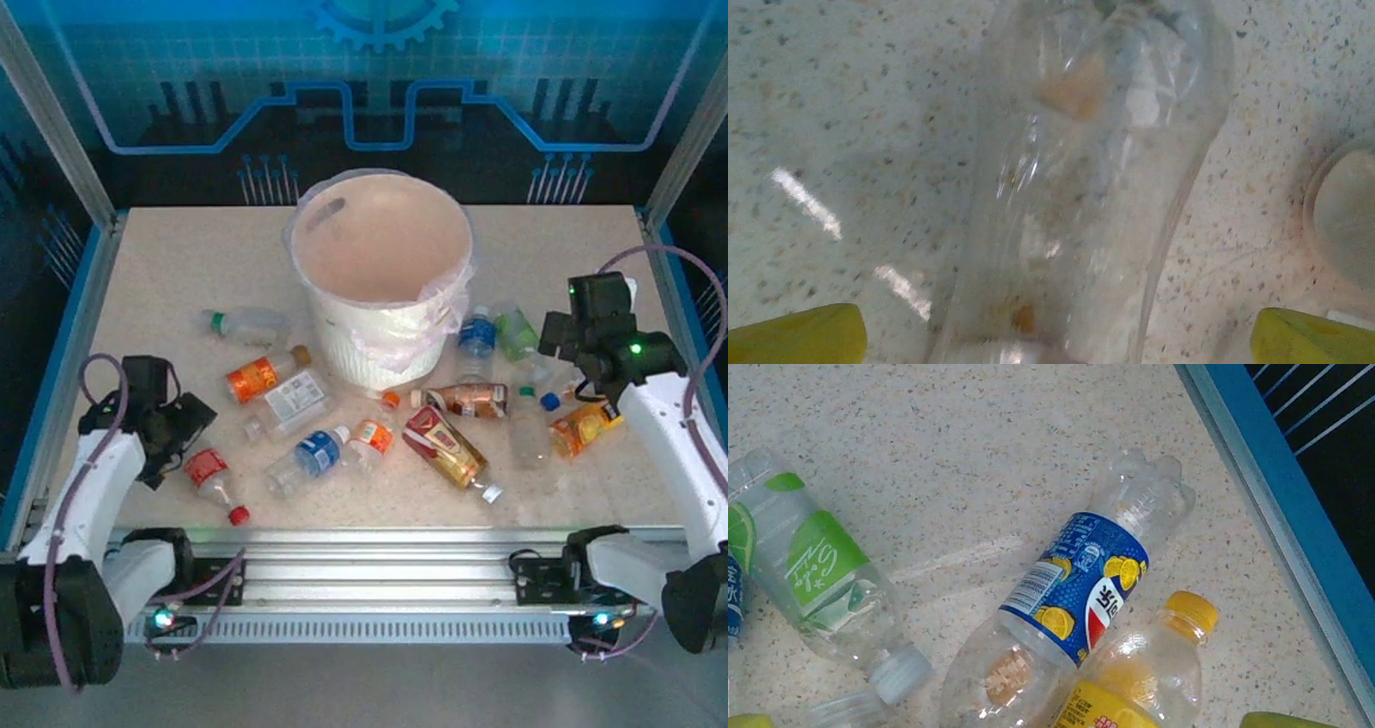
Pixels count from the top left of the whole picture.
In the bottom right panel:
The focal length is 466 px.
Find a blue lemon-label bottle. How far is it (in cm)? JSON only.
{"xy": [1078, 595], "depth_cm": 25.0}
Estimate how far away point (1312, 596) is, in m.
0.346
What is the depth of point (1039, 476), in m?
0.334
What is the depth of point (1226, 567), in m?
0.326
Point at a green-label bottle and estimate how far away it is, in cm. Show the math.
Pixel: (811, 567)
Opposite edges: (780, 610), (857, 544)
Span in the image = √((857 − 780)² + (610 − 544)²) = 101 px
Physical span ≈ 5.3 cm
Depth = focal length × physical span ÷ span in the image = 466 × 5.3 ÷ 101 = 24.5 cm
